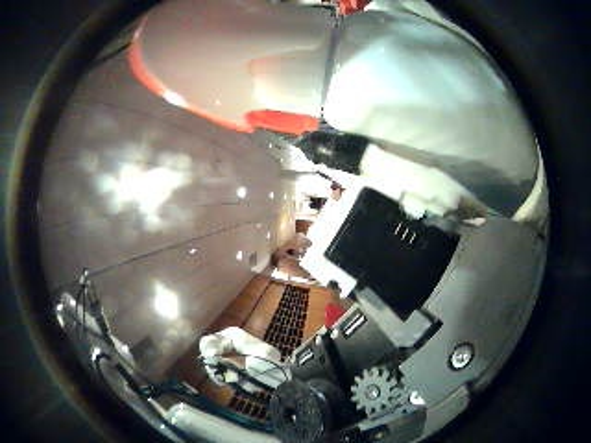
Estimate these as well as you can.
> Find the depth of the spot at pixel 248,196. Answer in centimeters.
Its depth is about 346.8cm.
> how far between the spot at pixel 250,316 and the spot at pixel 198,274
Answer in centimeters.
Close to 172.0cm.
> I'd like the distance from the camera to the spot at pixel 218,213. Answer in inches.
Around 100.9in.
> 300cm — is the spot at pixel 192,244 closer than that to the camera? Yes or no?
Yes.
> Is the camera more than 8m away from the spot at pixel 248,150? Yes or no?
No.
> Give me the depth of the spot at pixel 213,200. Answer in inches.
I'd say 94.2in.
